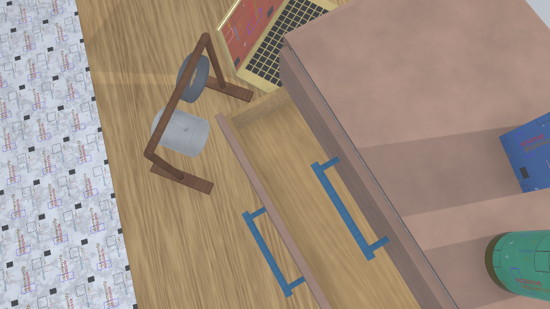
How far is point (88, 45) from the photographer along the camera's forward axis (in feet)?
3.305

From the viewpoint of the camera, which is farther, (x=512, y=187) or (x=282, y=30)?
(x=282, y=30)

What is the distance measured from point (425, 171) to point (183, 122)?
1.629ft

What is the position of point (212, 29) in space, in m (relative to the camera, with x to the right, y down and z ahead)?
(-0.174, -0.347, 1.016)

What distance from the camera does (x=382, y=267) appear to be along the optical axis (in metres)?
0.575

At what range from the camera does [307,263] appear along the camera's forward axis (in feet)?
1.679

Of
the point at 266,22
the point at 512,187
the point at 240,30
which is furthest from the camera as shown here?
the point at 266,22

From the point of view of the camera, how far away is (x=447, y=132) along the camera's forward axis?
1.408 feet

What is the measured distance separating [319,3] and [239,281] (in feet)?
2.503

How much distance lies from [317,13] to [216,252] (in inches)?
26.94

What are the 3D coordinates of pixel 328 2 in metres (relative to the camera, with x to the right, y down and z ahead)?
(0.147, -0.423, 1.020)

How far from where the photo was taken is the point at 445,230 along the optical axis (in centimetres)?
40.3

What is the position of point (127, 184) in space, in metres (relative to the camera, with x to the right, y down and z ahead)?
(-0.367, 0.074, 0.914)

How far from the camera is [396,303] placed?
563mm

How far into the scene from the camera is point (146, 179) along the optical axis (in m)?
0.916

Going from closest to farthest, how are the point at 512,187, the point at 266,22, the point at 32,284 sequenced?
the point at 512,187 → the point at 266,22 → the point at 32,284

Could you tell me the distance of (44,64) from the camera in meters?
1.738

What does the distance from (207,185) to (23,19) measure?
1576 millimetres

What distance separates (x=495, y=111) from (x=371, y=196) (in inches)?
7.05

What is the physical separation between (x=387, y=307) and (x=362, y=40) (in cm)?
39.6

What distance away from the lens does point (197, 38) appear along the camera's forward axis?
100.9 cm

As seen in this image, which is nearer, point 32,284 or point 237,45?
point 237,45
